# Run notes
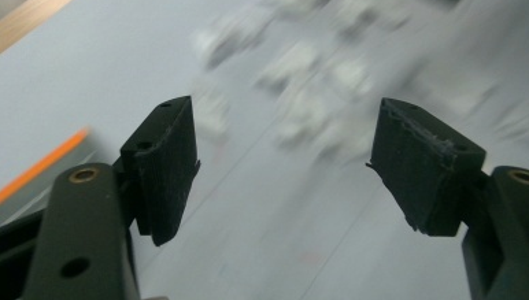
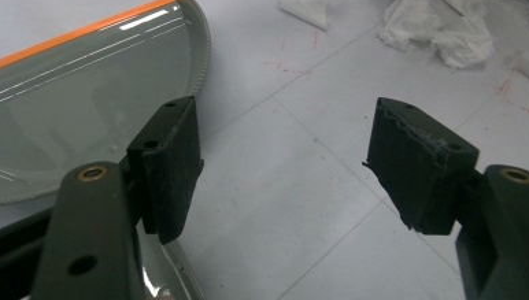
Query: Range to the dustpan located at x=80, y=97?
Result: 19.4 cm
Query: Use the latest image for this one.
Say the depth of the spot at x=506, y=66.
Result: 19.9 cm
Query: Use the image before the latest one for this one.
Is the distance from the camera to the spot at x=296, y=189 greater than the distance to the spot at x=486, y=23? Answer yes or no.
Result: no
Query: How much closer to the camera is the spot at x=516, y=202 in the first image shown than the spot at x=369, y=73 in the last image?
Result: 13.7 cm
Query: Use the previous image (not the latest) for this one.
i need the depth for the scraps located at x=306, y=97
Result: 23.3 cm
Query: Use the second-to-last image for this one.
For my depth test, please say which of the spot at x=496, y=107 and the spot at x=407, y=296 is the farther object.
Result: the spot at x=496, y=107
